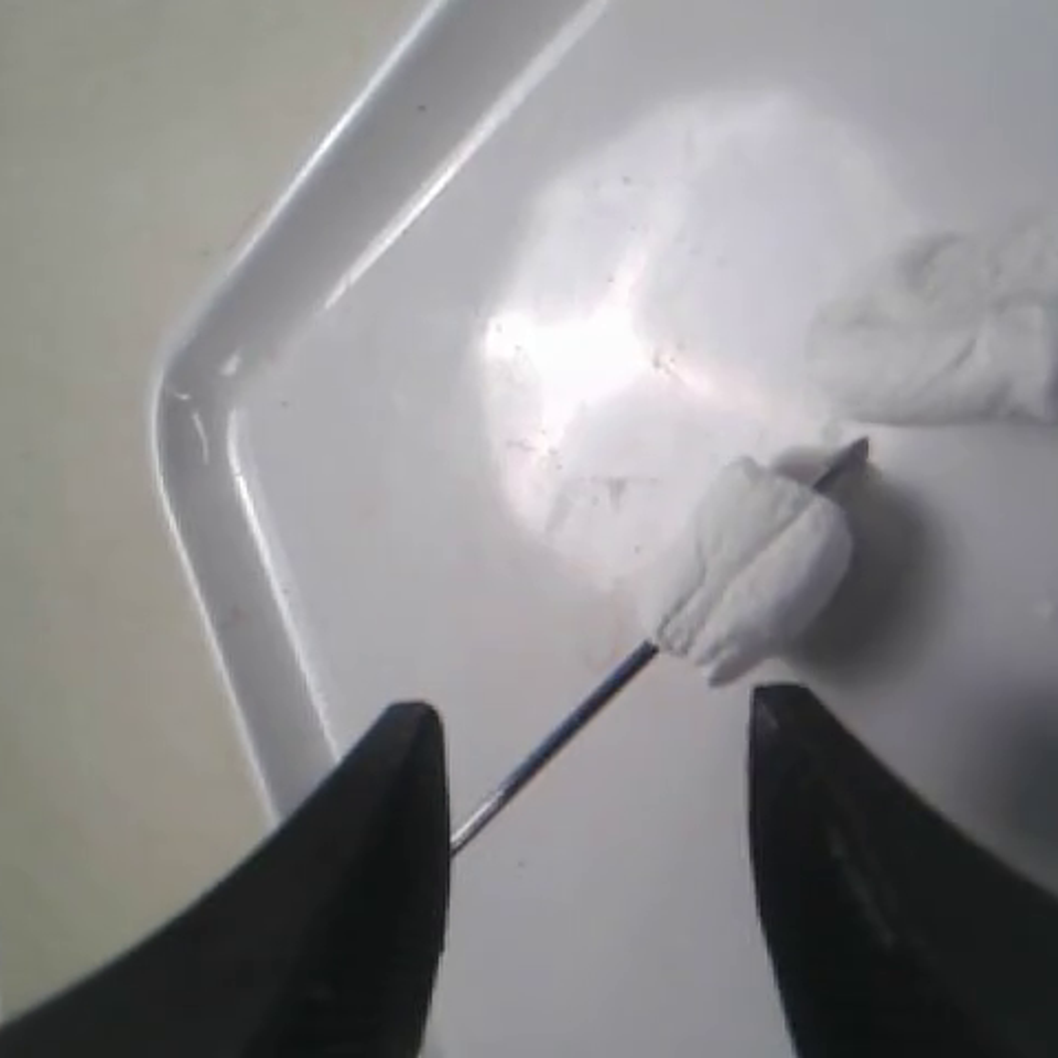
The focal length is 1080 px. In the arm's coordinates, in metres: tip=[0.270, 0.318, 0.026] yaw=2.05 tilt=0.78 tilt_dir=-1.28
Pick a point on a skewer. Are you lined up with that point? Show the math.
Skewer: at (583, 717)
Spot straight below the gripper: (787, 693)
Error right in the image: about -0.036 m
Error up in the image: about -0.016 m
Image right, in the arm's axes = (cos(yaw), sin(yaw)) = (cos(2.05), sin(2.05)) = (-0.461, 0.887)
Image up, in the arm's axes = (-sin(yaw), cos(yaw)) = (-0.887, -0.461)
Move = error right * image right + error up * image up = -0.036 * (-0.461, 0.887) + (-0.016) * (-0.887, -0.461) = (0.031, -0.025) m
New position = tip + move = (0.270, 0.318) + (0.031, -0.025) = (0.301, 0.293) m
Distance to move = sqrt(0.031^2 + (-0.025)^2) = 0.040 m
Lined up (within 0.02 m)? 0.040 >= 0.02, so no
